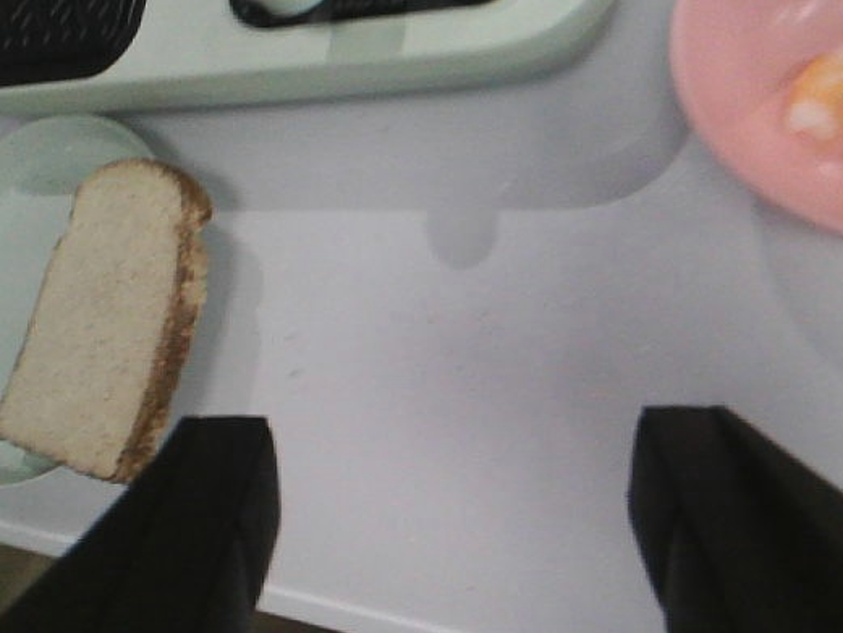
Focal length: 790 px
**Question:** How long do you think the bread at (86, 402) is? Tell me briefly.
**Answer:** Best guess, 0.131m.

**Question:** Okay, the bread at (86, 402) versus the shrimp at (840, 76): which one's closer to the camera? Tell me briefly.
**Answer:** The shrimp.

